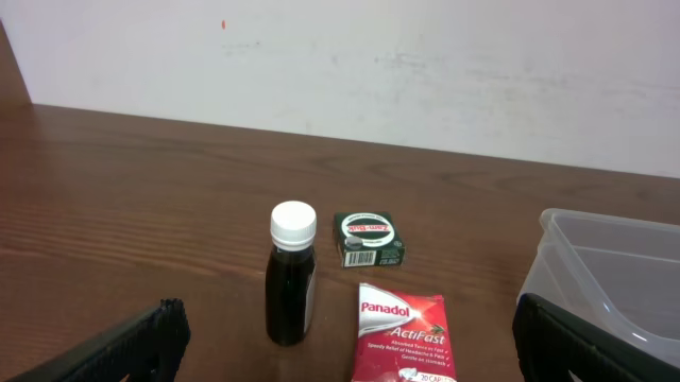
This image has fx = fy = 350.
<question>If a loop walks image rows from top to bottom, which of the packet at 402,354 or the bottle at 291,266 does it hit first? Format: JSON</question>
<answer>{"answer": "the bottle"}</answer>
<question>In the camera image, which way does the gripper travel when it goes straight from the packet at 402,354 over to the bottle at 291,266: right or left? Format: JSON</question>
<answer>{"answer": "left"}</answer>
<question>If the gripper were lined up over the packet at 402,354 but meant to reach the bottle at 291,266, which way should it shift in the image, right or left? Format: JSON</question>
<answer>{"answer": "left"}</answer>
